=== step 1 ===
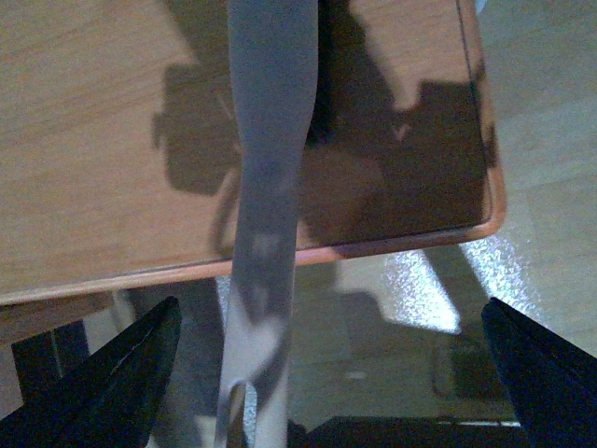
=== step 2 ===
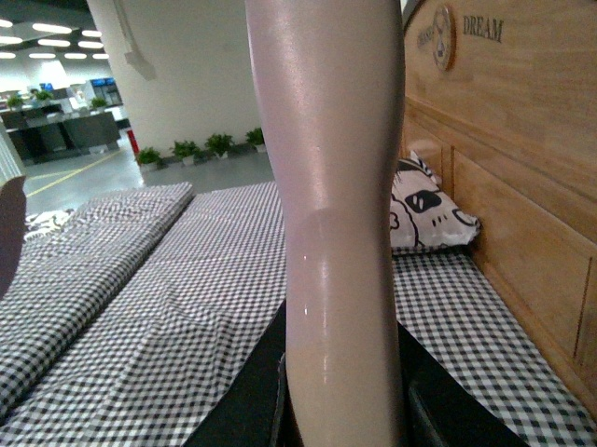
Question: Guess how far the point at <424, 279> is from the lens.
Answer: It's about 88.1 cm away.

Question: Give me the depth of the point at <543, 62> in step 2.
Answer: It's about 55.2 cm away.

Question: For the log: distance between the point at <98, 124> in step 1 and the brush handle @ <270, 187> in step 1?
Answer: I get 14.8 cm.

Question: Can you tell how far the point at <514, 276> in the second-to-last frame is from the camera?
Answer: Roughly 65.7 cm.

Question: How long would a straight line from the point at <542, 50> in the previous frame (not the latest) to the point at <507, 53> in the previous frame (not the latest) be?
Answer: Close to 5.4 cm.

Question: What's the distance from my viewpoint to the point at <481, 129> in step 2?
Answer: The point at <481, 129> in step 2 sits about 77.2 cm away.

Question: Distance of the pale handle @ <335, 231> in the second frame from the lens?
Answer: The camera is 7.6 cm from the pale handle @ <335, 231> in the second frame.

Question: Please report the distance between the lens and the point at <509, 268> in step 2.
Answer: Approximately 73.6 cm.

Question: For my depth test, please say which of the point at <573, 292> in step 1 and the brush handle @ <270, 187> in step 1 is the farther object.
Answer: The point at <573, 292> in step 1 is the more distant one.

